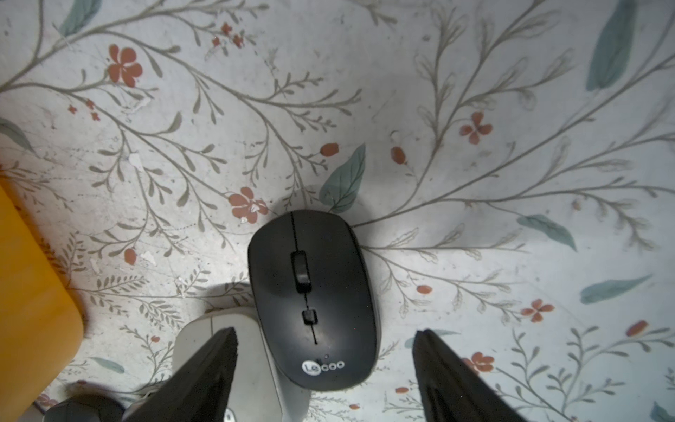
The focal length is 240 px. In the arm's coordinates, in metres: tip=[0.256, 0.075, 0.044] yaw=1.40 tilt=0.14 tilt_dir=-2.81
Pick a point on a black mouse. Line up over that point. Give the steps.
Black mouse: at (314, 299)
Going straight down, the gripper lands at: (331, 309)
Offset right in the picture ~ -0.008 m
Offset up in the picture ~ 0.004 m
Picture right, in the arm's axes = (cos(yaw), sin(yaw)) = (cos(1.40), sin(1.40)) = (0.170, 0.985)
Picture up, in the arm's axes = (-sin(yaw), cos(yaw)) = (-0.985, 0.170)
Move = offset right * picture right + offset up * picture up = -0.008 * (0.170, 0.985) + 0.004 * (-0.985, 0.170) = (-0.005, -0.007) m
Goal = tip + move = (0.256, 0.075) + (-0.005, -0.007) = (0.251, 0.068) m
Distance to move = sqrt((-0.005)**2 + (-0.007)**2) = 0.009 m
Already lined up (within 0.02 m)? 0.009 < 0.02, so yes
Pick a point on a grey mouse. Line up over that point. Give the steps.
Grey mouse: at (252, 351)
Going straight down, the gripper lands at: (331, 309)
Offset right in the picture ~ -0.044 m
Offset up in the picture ~ -0.038 m
Picture right, in the arm's axes = (cos(yaw), sin(yaw)) = (cos(1.40), sin(1.40)) = (0.170, 0.985)
Picture up, in the arm's axes = (-sin(yaw), cos(yaw)) = (-0.985, 0.170)
Move = offset right * picture right + offset up * picture up = -0.044 * (0.170, 0.985) + (-0.038) * (-0.985, 0.170) = (0.030, -0.050) m
Goal = tip + move = (0.256, 0.075) + (0.030, -0.050) = (0.286, 0.025) m
Distance to move = sqrt(0.030**2 + (-0.050)**2) = 0.058 m
Already lined up (within 0.02 m)? 0.058 >= 0.02, so no
